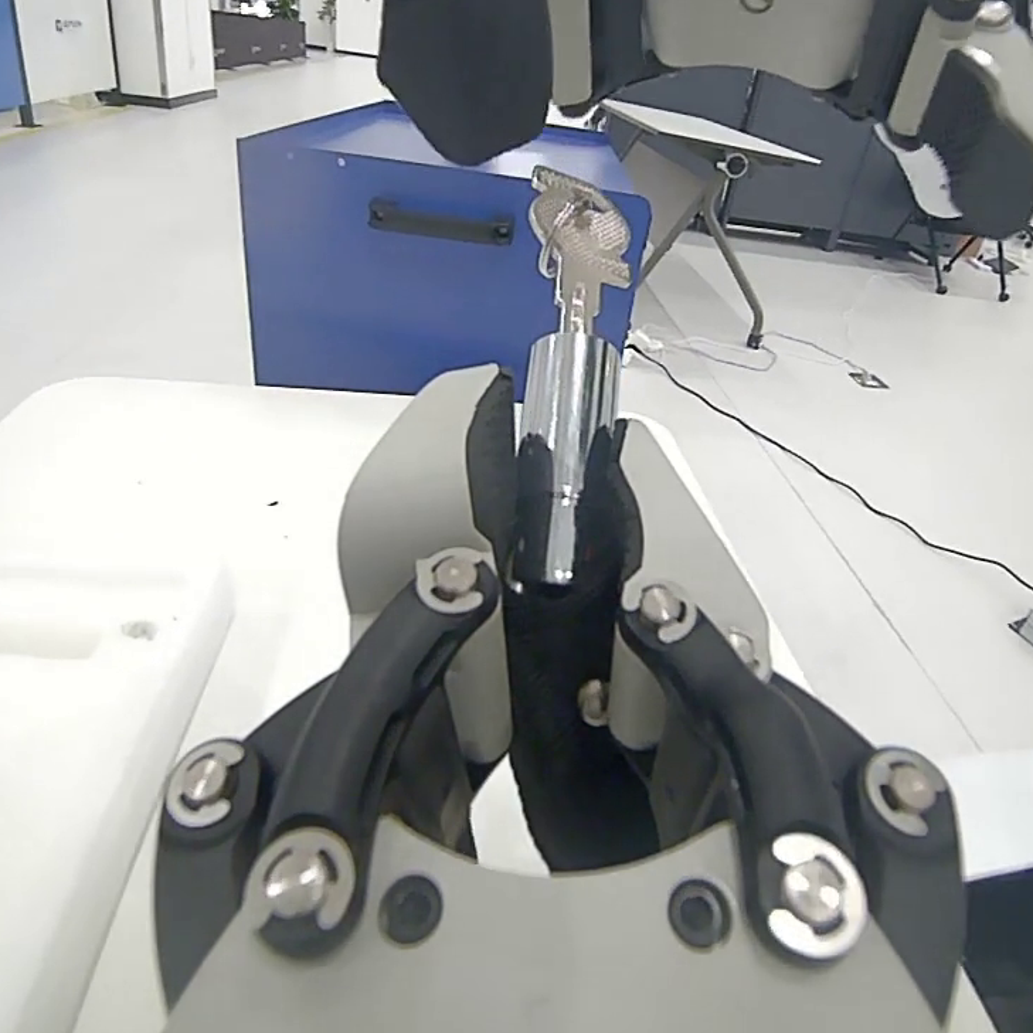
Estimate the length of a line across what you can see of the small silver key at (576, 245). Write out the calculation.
True span ≈ 2.0 cm
Edges: (541, 253), (630, 234)
Apparent span = √((630 - 541)² + (253 - 234)²) = 91 px
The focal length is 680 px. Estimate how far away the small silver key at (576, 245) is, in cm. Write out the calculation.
Distance from the camera = focal length · true span / apparent span = 680 · 2.0 / 91 = 14.9 cm
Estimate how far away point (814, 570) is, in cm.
154.6
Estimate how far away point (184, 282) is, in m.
2.399
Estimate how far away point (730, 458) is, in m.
1.935
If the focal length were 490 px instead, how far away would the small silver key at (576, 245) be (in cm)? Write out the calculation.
Distance from the camera = focal length · true span / apparent span = 490 · 2.0 / 91 = 10.8 cm
